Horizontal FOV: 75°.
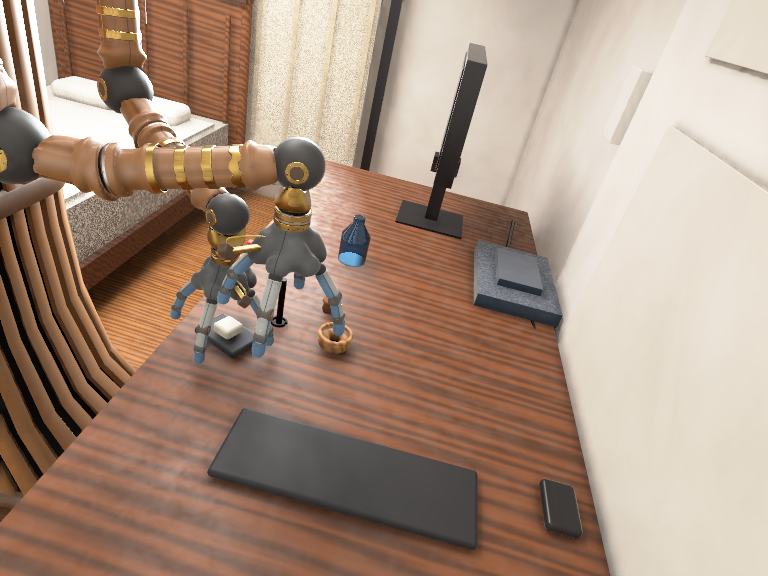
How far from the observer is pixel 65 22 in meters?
2.914

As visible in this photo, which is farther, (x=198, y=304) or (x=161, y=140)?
(x=198, y=304)

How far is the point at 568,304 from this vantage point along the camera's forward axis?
1469mm

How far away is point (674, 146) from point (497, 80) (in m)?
2.183

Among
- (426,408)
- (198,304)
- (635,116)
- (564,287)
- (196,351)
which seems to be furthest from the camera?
(564,287)

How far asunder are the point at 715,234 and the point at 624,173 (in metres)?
0.537

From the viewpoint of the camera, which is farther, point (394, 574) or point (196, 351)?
point (196, 351)

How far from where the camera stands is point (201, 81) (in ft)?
9.775

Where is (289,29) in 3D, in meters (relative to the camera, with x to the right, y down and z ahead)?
(-0.540, -1.478, 2.844)

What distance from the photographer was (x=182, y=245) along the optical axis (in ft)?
9.315

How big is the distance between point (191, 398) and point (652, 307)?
0.922 metres

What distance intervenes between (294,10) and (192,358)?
7.891 ft

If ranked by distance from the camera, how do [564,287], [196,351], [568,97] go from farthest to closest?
[568,97] → [564,287] → [196,351]

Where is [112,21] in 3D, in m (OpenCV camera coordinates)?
(-0.550, -0.540, 1.007)

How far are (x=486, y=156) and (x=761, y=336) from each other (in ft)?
9.014

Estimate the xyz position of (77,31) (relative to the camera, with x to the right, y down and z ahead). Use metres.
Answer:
(-1.815, -1.519, 2.947)

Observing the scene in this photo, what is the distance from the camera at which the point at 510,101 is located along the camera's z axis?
10.020 feet

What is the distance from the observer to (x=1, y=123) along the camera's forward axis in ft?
2.217

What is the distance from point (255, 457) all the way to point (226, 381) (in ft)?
0.713

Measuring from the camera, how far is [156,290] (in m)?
2.453

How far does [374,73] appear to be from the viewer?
3.098 metres

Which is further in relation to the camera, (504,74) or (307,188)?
(504,74)

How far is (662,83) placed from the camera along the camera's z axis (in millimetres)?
1220
